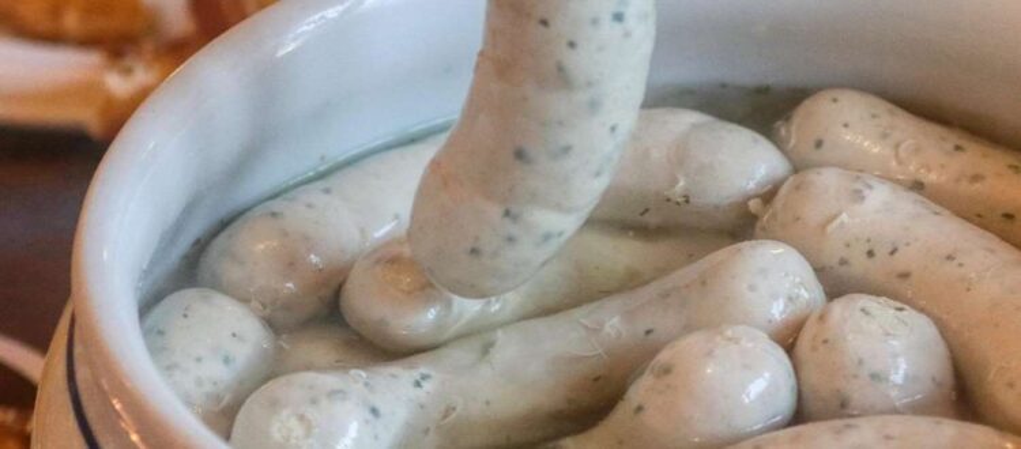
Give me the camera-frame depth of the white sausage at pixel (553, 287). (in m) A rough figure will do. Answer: 0.57 m
